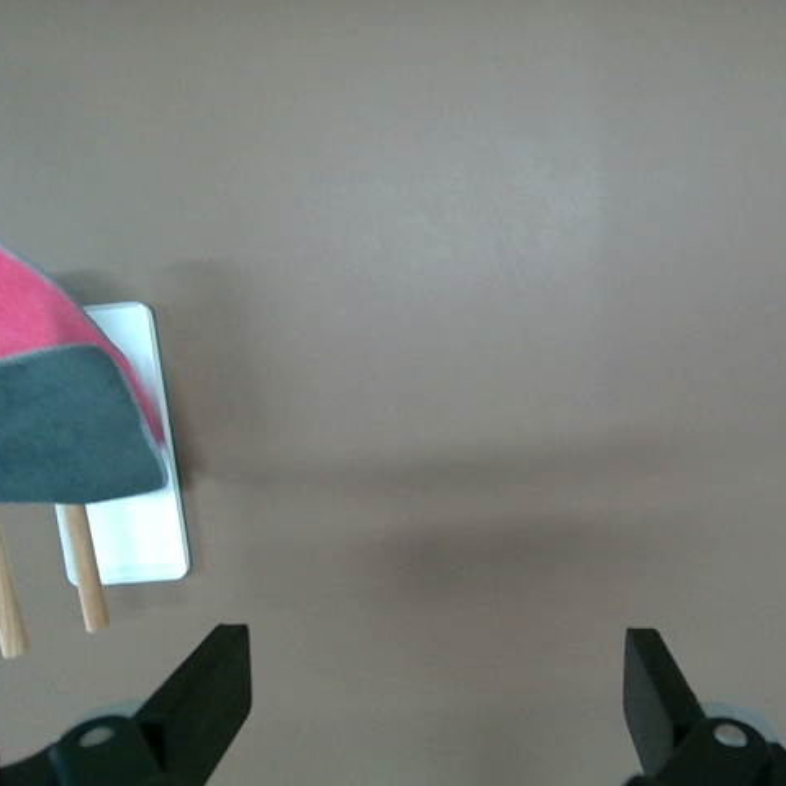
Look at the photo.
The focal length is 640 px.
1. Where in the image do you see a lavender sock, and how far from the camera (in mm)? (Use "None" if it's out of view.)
None
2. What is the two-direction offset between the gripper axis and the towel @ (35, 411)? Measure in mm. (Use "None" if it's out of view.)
left by 290 millimeters, up by 32 millimeters
